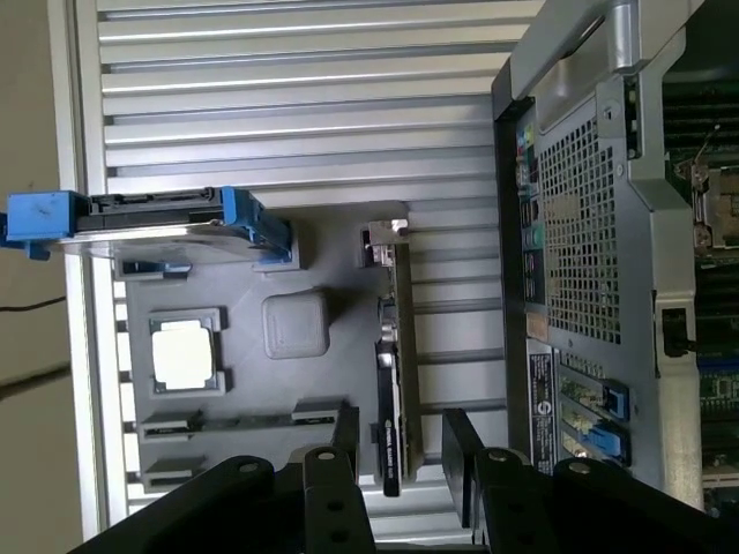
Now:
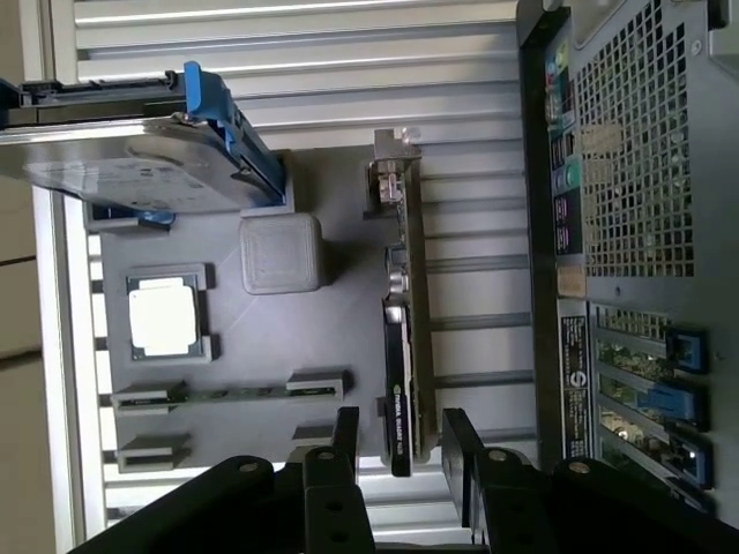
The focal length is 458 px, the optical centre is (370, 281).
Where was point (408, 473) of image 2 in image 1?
[397, 494]
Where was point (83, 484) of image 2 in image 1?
[108, 500]
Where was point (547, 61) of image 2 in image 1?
[518, 134]
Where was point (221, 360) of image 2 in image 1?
[233, 392]
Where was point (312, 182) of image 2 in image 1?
[313, 235]
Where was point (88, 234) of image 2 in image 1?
[114, 280]
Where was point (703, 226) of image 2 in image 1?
[626, 306]
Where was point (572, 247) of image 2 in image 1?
[537, 297]
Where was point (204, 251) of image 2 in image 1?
[218, 295]
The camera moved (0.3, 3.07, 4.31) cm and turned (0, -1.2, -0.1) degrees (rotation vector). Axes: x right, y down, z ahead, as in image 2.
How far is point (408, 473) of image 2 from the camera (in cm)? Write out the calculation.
Same point in image 1: (397, 494)
Lens distortion: small
Without the rotation = (397, 494) rotated by (0, 1.2, 0.1) degrees = (406, 494)
Parallax in y = 494 − 473 = 21 px
Pixels from centre = 494 − 281 = 213 px
Depth = (focal length × move down − pixels from centre × move ahead) ÷ parallax = (458 × 3.07 − 213 × 4.31) ÷ 21 = (1406.06 − 918.03) ÷ 21 = 488.03 ÷ 21 = 23.2 cm
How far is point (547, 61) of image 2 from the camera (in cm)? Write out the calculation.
Same point in image 1: (518, 134)
Lens distortion: small
Without the rotation = (518, 134) rotated by (0, 1.2, 0.1) degrees = (529, 133)
Parallax in y = 133 − 61 = 72 px
Pixels from centre = 133 − 281 = -148 px
Depth = (focal length × move down − pixels from centre × move ahead) ÷ parallax = (458 × 3.07 − (-148) × 4.31) ÷ 72 = (1406.06 − (-637.88)) ÷ 72 = 2043.94 ÷ 72 = 28.4 cm
